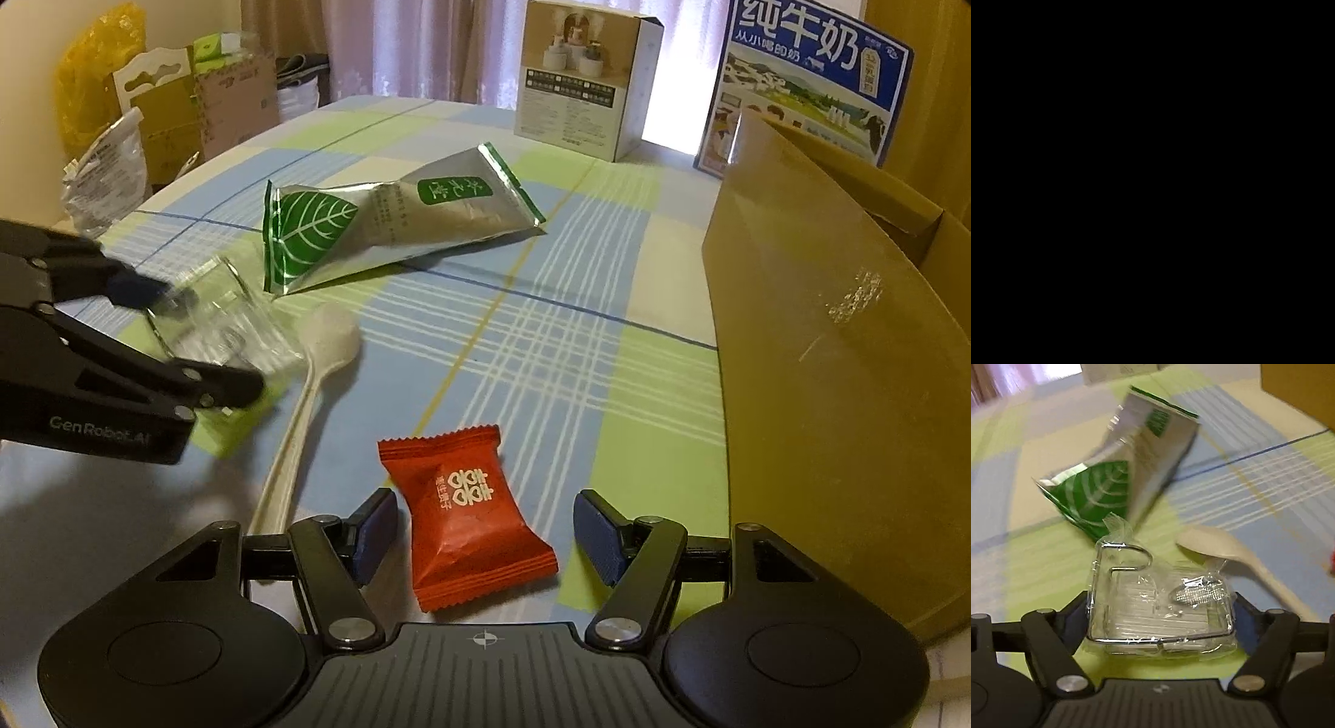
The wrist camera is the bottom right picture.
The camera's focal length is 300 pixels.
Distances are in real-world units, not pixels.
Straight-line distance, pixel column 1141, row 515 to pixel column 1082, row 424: 0.203 m.
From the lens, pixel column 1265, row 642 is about 0.079 m away.
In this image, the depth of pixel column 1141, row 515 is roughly 0.238 m.
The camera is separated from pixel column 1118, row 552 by 0.160 m.
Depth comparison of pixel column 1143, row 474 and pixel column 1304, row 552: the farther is pixel column 1143, row 474.
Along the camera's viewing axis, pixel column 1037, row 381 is 1.196 m out.
